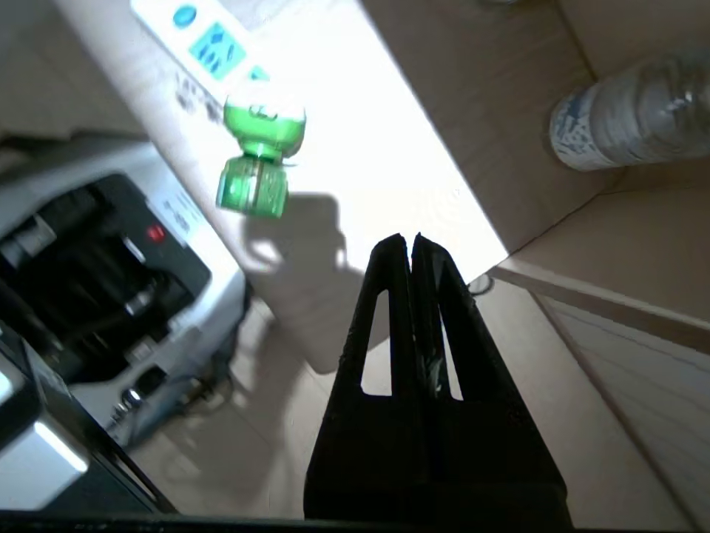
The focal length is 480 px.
Farther one, the spot at pixel <438, 203> or the power strip located at <202, 37>?
a. the power strip located at <202, 37> b. the spot at pixel <438, 203>
=> b
Farther one, the spot at pixel <92, 84> or the spot at pixel <568, 272>?
a. the spot at pixel <92, 84> b. the spot at pixel <568, 272>
=> a
Farther one, the spot at pixel <268, 437> or the spot at pixel <345, 59>?
a. the spot at pixel <345, 59> b. the spot at pixel <268, 437>
=> b
Farther one, the spot at pixel <541, 112> or the spot at pixel <627, 75>?
a. the spot at pixel <541, 112> b. the spot at pixel <627, 75>
=> a
How far are the spot at pixel <541, 112> and the spot at pixel <568, 272> from each other?
a. 162 mm b. 17 mm c. 77 mm d. 36 mm
=> a
How far is the spot at pixel <438, 203> located from the power strip located at <202, 37>?
a. 95 mm b. 234 mm c. 149 mm d. 61 mm
=> b
